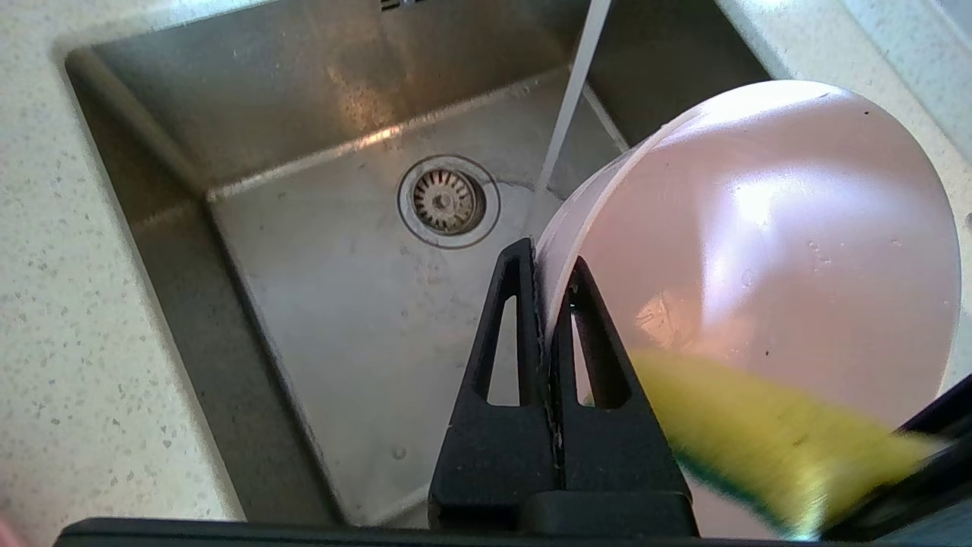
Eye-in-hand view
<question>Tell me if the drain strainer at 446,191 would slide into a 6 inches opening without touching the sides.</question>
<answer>Yes.</answer>
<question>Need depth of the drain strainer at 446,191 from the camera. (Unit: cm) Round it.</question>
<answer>56 centimetres.</answer>
